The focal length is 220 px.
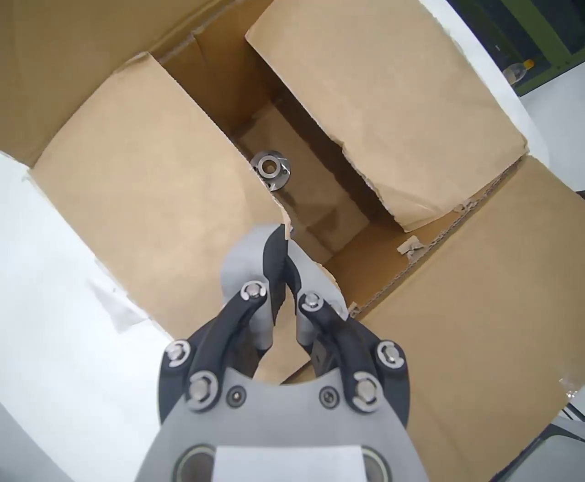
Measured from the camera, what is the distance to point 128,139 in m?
0.14

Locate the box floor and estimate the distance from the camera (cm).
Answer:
[317,189], 31.0 cm

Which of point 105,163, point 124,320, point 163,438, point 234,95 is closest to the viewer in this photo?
point 163,438

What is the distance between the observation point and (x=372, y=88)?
16.1cm

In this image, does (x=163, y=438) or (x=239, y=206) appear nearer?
(x=163, y=438)

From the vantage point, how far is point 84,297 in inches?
11.88

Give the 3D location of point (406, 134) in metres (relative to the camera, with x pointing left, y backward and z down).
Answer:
(-0.093, -0.163, -0.083)

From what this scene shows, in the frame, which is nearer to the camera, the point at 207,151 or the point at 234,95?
the point at 207,151

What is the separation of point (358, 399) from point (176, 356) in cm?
5.8

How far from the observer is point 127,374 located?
0.31 meters

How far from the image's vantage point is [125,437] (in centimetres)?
31.0

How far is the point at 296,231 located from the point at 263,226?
187 millimetres

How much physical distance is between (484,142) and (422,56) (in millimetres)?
81

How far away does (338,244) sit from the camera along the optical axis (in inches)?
12.32

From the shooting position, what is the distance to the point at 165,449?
5.1 cm

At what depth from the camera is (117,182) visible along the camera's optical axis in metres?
0.14

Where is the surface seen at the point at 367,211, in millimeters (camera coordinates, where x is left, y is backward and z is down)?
(-117, -310, -45)

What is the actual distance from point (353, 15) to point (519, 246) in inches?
8.22
